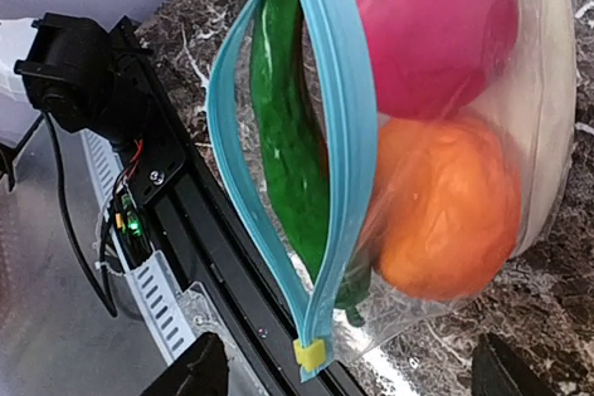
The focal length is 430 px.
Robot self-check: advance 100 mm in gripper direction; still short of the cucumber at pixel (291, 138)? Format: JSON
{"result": false}

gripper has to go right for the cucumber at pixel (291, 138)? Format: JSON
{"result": false}

